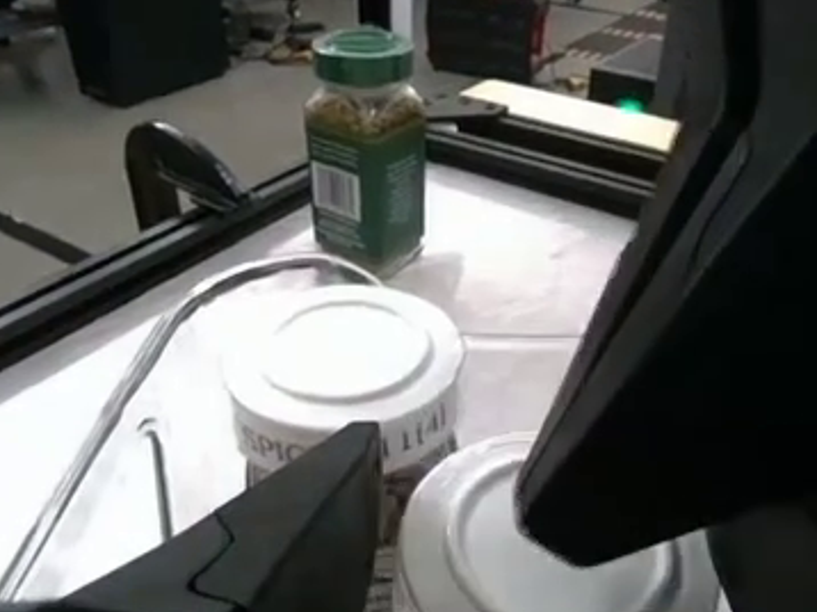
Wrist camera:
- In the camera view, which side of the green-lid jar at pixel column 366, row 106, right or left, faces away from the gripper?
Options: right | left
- left
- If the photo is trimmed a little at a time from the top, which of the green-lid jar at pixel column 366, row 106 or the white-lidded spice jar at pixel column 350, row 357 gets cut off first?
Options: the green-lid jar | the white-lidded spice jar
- the green-lid jar
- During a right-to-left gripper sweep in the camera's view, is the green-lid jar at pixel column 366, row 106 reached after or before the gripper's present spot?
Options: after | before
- after
